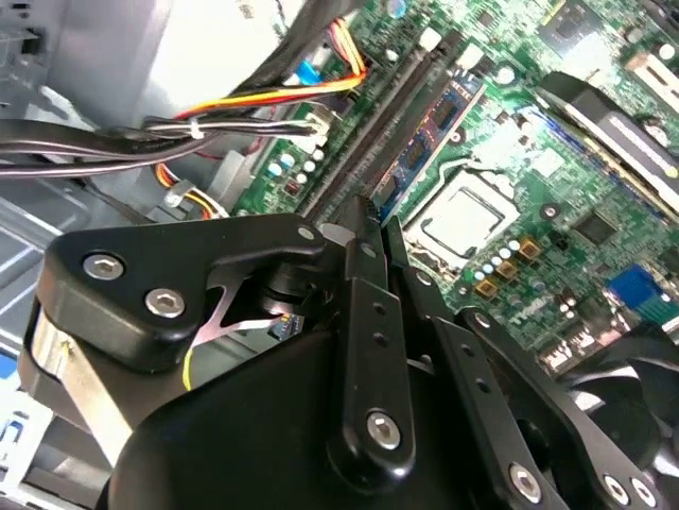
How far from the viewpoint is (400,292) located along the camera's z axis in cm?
12.3

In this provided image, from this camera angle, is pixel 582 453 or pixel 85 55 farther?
pixel 85 55

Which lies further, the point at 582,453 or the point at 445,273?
the point at 445,273

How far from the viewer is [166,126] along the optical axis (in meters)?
0.188

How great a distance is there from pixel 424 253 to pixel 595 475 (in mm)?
195

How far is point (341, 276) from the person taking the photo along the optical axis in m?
0.114

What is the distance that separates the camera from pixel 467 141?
0.768 feet

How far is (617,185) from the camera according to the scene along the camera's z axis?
0.237 metres

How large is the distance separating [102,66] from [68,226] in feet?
0.331

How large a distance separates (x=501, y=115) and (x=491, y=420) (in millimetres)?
189

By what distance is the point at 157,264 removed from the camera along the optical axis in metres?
0.080

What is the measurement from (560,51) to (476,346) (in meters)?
0.179

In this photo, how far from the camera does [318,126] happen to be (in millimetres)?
217

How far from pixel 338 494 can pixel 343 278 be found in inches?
2.18

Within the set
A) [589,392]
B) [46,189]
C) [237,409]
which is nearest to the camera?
[237,409]

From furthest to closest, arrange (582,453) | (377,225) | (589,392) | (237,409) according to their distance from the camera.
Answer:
1. (589,392)
2. (377,225)
3. (582,453)
4. (237,409)

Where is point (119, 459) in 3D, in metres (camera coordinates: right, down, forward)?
(-0.029, 0.028, 0.055)

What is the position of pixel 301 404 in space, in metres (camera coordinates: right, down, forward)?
(-0.006, 0.026, 0.072)

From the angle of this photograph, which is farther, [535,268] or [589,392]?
[535,268]

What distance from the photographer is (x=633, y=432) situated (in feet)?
0.644

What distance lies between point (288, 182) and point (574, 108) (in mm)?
154

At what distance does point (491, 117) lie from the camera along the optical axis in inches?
8.88

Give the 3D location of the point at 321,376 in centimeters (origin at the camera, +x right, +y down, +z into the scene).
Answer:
(-0.3, 2.4, 8.0)
